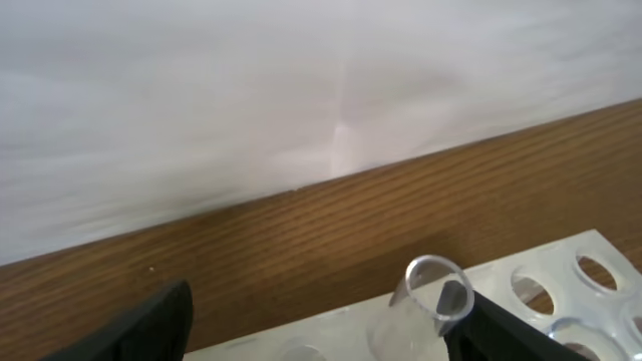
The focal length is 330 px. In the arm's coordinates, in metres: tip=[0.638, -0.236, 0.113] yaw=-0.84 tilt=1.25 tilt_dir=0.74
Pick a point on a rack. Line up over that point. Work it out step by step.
Rack: pixel (562, 292)
Going straight down, the gripper lands: below the image
Error right in the image ≈ 0.164 m
Error up in the image ≈ 0.063 m
Image right, in the arm's axes = (cos(yaw), sin(yaw)) = (cos(-0.84), sin(-0.84)) = (0.667, -0.745)
Image up, in the arm's axes = (-sin(yaw), cos(yaw)) = (0.745, 0.667)
Move = error right × image right + error up × image up = 0.164 × (0.667, -0.745) + 0.063 × (0.745, 0.667) = (0.156, -0.080) m
Goal = tip + move = (0.638, -0.236) + (0.156, -0.080) = (0.794, -0.316) m
Distance to move = √(0.156² + (-0.080)²) = 0.175 m
Lined up to begin with (within 0.02 m)? 0.175 ≥ 0.02, so no
